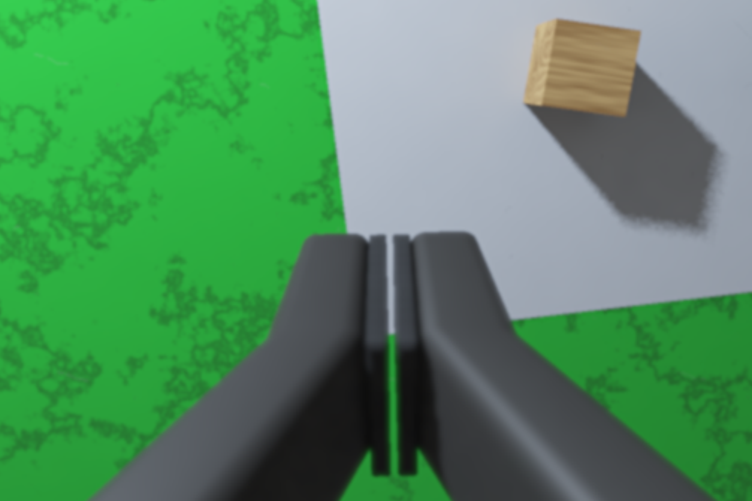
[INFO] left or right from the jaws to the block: right
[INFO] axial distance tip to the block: 23.3 cm
